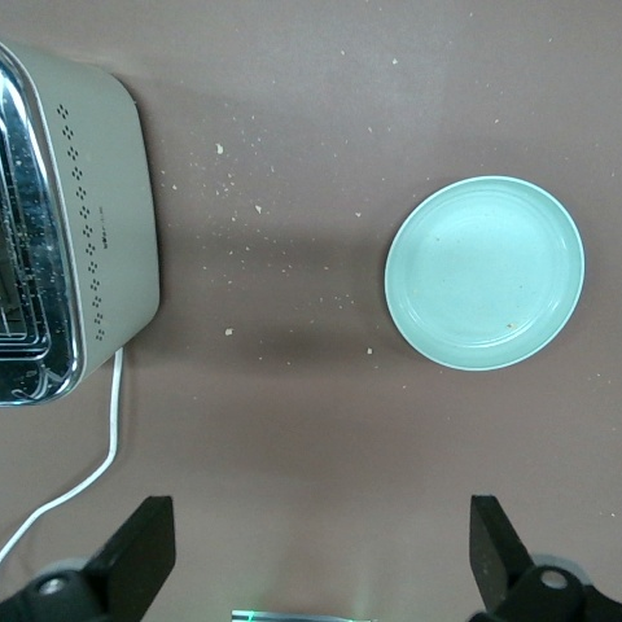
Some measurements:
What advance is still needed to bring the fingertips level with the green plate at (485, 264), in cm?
35.8 cm.
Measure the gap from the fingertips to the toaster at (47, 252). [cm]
26.8 cm.
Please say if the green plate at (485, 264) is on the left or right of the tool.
Right.
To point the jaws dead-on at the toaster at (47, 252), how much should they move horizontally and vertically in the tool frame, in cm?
Left 19.0 cm, up 9.0 cm.
